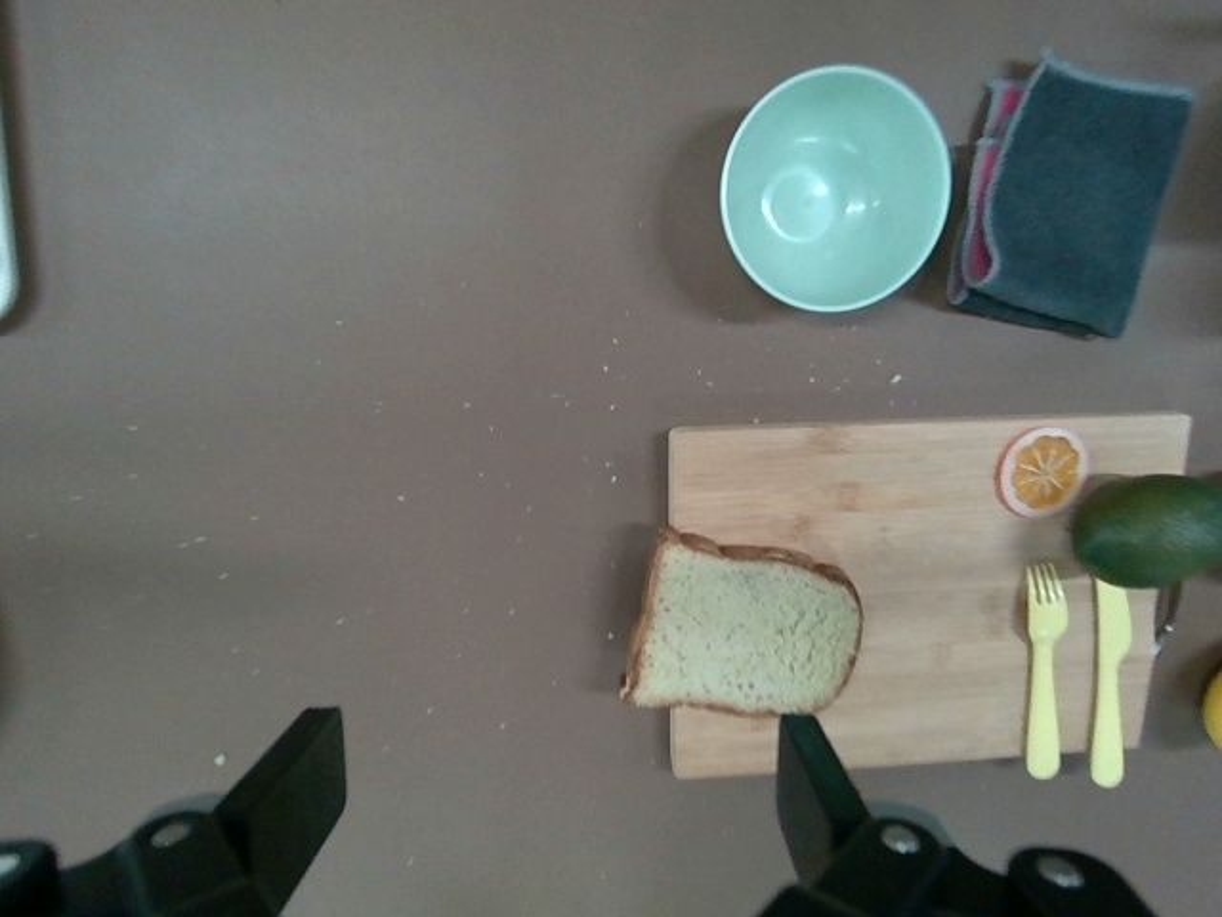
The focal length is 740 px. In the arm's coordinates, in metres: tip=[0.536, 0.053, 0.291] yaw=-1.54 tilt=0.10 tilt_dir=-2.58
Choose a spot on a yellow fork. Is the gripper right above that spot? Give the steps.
Yellow fork: pixel (1041, 669)
Going straight down, the gripper lands at: (567, 460)
Offset right in the image ≈ 0.312 m
Offset up in the image ≈ -0.149 m
Image right, in the arm's axes = (cos(yaw), sin(yaw)) = (cos(-1.54), sin(-1.54)) = (0.031, -1.000)
Image up, in the arm's axes = (-sin(yaw), cos(yaw)) = (1.000, 0.031)
Move = offset right * image right + offset up * image up = 0.312 * (0.031, -1.000) + (-0.149) * (1.000, 0.031) = (-0.139, -0.317) m
Goal = tip + move = (0.536, 0.053) + (-0.139, -0.317) = (0.397, -0.264) m
Distance to move = sqrt((-0.139)^2 + (-0.317)^2) = 0.346 m
Lined up (within 0.02 m)? 0.346 >= 0.02, so no
